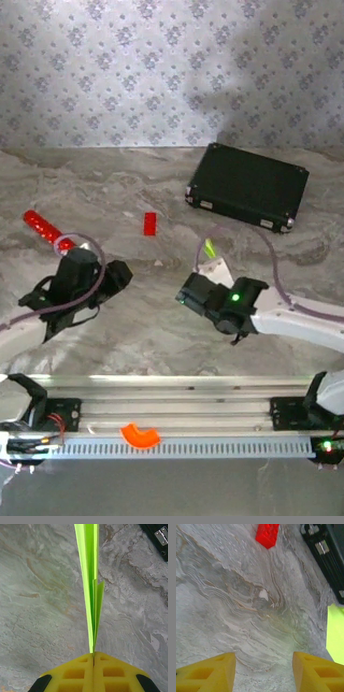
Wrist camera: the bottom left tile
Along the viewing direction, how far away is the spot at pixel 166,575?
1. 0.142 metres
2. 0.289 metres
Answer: 2
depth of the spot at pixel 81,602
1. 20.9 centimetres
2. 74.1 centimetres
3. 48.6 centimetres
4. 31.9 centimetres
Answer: 1
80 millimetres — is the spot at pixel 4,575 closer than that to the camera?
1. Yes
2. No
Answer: 2
